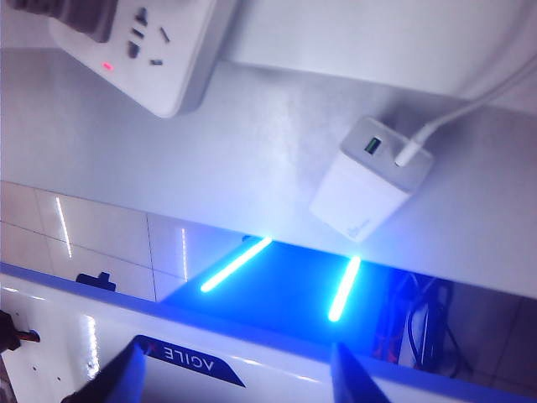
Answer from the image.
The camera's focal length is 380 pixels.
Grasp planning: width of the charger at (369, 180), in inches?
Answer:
1.6 in
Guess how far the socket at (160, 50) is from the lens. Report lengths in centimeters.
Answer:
18.8 cm
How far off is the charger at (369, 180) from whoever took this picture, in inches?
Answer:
7.8 in
